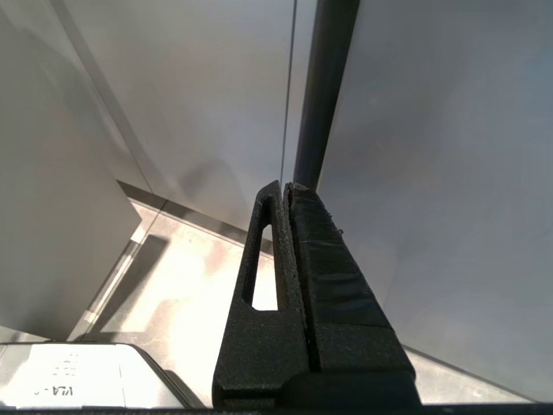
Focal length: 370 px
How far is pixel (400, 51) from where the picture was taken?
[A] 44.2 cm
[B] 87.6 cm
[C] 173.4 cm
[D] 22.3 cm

D

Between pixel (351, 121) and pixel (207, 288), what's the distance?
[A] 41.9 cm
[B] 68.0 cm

B

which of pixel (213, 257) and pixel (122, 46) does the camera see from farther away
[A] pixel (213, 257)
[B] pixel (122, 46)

A

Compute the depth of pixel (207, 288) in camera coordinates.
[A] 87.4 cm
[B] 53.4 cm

A

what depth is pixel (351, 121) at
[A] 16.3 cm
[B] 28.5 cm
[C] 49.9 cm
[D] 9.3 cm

B

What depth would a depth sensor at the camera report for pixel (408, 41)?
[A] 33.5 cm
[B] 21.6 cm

B

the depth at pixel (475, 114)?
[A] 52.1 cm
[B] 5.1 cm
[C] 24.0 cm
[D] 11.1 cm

C

